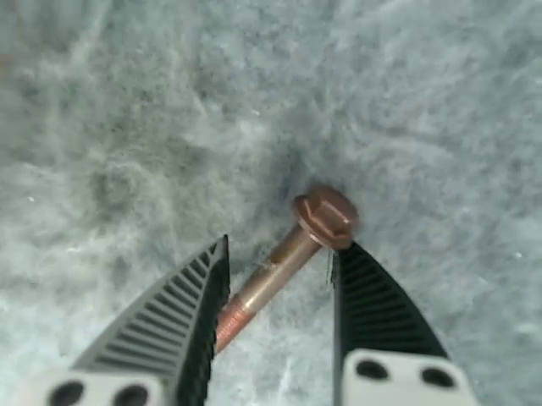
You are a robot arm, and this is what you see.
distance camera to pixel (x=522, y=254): 5in
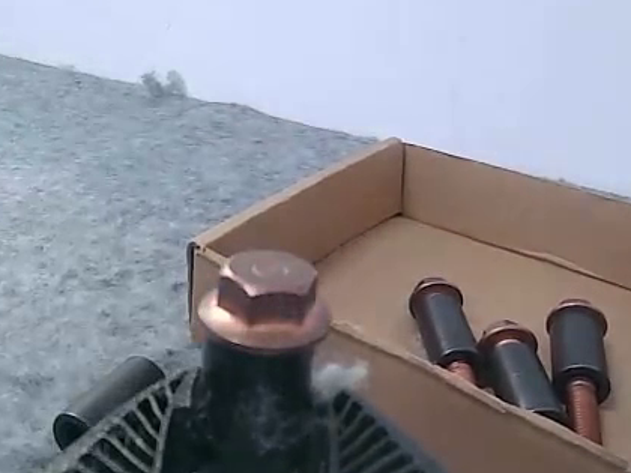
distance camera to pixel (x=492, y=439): 7in
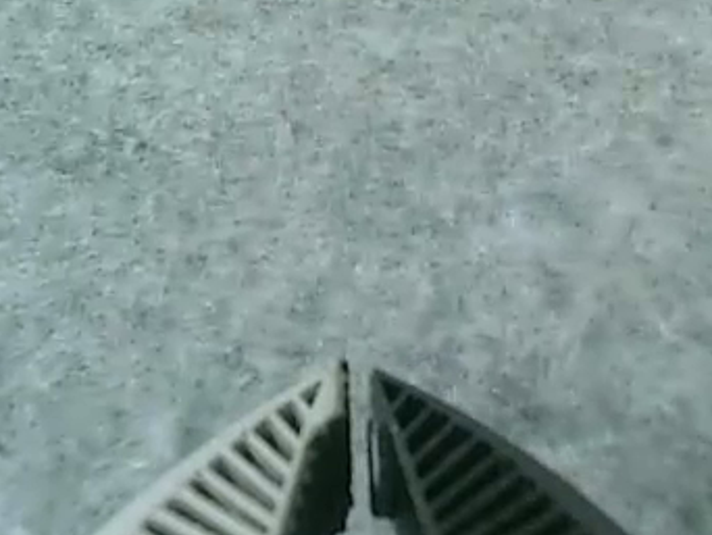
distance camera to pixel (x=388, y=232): 8in
